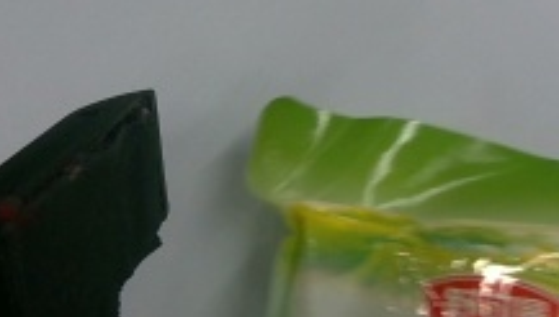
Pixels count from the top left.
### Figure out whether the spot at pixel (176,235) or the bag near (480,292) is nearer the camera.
bag near (480,292)

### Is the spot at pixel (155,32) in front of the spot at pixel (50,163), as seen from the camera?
No

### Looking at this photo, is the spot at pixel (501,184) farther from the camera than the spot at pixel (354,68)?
No

